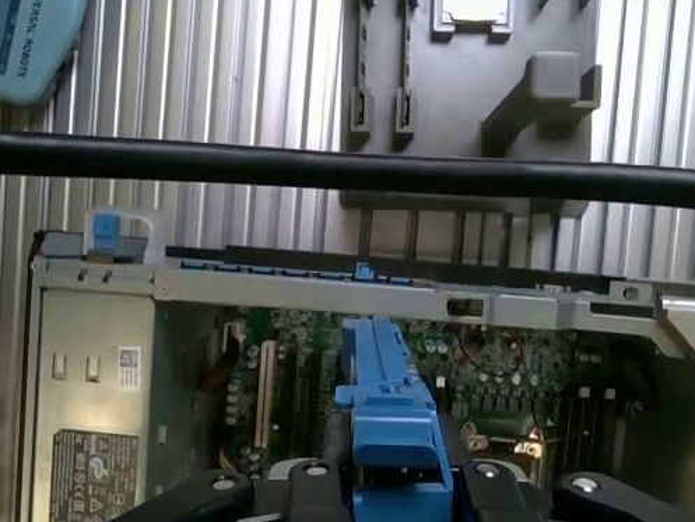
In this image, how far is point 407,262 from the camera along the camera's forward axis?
458mm

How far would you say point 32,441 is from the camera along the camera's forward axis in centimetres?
31.0

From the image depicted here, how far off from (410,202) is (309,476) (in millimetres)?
377

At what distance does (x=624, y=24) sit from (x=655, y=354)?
277mm

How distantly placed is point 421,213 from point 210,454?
267 millimetres

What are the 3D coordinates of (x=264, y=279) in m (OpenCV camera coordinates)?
(-0.045, 0.010, 0.304)

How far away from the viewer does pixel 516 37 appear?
0.460 meters

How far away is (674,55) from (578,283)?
21.1 cm

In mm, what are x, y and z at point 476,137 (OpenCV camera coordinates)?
(106, -101, 458)

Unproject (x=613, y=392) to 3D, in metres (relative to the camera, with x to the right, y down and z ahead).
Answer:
(0.211, 0.105, 0.432)

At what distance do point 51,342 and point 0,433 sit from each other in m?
0.252

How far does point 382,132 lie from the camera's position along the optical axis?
18.04 inches

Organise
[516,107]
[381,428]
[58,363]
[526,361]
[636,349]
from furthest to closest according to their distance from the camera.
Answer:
1. [526,361]
2. [636,349]
3. [516,107]
4. [58,363]
5. [381,428]

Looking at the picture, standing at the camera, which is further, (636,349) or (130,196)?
(130,196)

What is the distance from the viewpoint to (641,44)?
46.6cm

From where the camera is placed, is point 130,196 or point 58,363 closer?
point 58,363

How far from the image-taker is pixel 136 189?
477 millimetres

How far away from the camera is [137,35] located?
0.474m

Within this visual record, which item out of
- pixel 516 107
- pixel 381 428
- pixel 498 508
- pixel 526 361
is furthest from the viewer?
pixel 526 361

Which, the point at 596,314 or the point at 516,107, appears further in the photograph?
the point at 516,107

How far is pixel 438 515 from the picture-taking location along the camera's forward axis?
0.110 m

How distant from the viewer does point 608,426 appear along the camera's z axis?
447 millimetres

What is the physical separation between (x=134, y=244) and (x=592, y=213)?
364 mm
